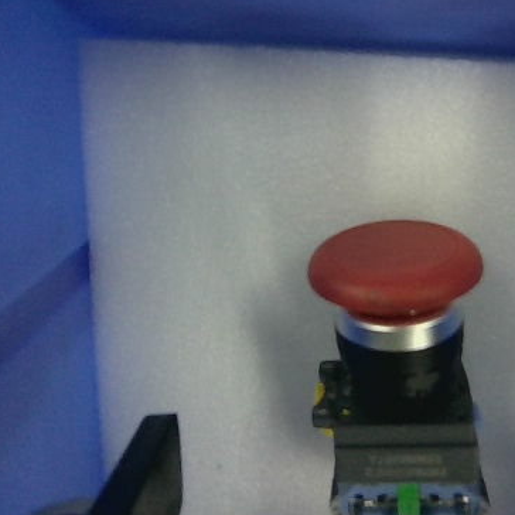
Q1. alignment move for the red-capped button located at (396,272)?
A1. Right 0.3 cm, up 4.1 cm

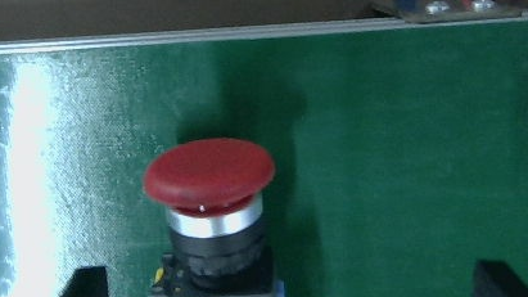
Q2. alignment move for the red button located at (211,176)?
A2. Left 2.1 cm, up 2.3 cm

